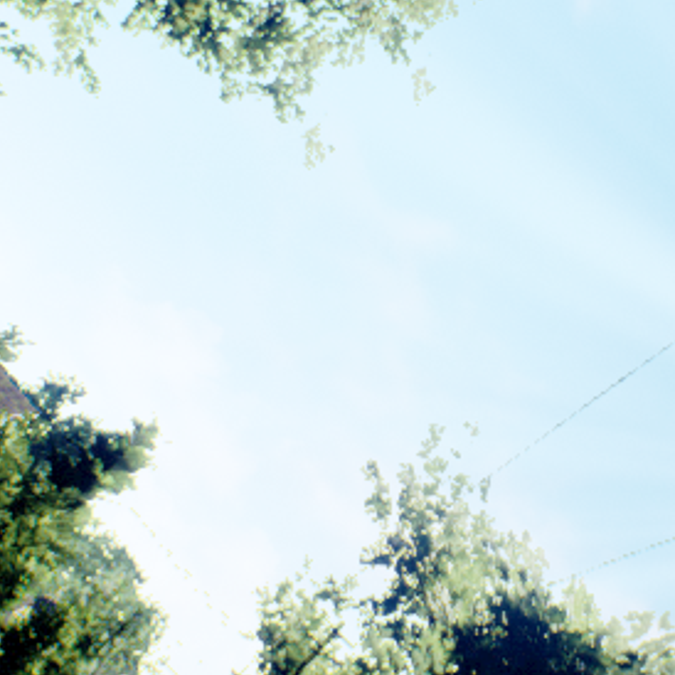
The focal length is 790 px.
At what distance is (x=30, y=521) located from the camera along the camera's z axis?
29.7 m

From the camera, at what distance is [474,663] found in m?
7.87

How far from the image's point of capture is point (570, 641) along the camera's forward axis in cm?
710

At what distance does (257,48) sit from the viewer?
1674cm

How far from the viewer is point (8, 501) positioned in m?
23.2

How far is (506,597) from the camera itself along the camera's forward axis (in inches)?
305

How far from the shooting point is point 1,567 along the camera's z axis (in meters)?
28.5

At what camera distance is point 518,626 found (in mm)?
7687

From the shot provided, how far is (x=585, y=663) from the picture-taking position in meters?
7.23
